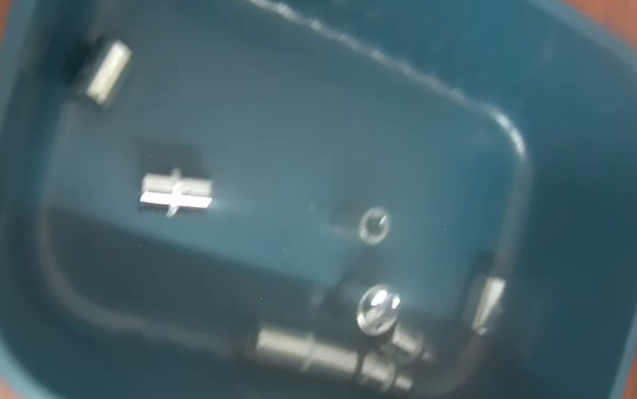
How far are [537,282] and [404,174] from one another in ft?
0.273

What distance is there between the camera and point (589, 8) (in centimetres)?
30.4

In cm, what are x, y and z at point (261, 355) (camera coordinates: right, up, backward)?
(-2.5, -6.2, -21.4)

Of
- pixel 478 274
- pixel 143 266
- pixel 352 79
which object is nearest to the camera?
pixel 143 266

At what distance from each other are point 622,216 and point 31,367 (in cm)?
23.9

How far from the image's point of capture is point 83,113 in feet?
0.620

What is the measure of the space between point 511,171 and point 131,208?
0.191 metres

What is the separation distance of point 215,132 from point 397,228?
97 mm

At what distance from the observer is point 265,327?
0.218m

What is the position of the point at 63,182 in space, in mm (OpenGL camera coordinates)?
(-98, 6, -187)

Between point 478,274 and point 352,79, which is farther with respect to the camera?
point 478,274

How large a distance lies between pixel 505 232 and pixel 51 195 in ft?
0.716

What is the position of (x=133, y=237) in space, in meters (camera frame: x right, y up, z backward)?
(-0.075, -0.015, -0.200)

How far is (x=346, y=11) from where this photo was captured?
0.226 meters

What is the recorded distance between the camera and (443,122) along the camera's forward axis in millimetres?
262

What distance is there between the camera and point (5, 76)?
0.406ft

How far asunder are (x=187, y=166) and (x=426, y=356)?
14.1cm

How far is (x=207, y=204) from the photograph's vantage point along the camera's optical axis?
206mm

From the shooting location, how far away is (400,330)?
0.243 metres

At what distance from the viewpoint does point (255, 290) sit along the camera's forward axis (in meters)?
0.223

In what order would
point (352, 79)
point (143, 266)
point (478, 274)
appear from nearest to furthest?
point (143, 266), point (352, 79), point (478, 274)
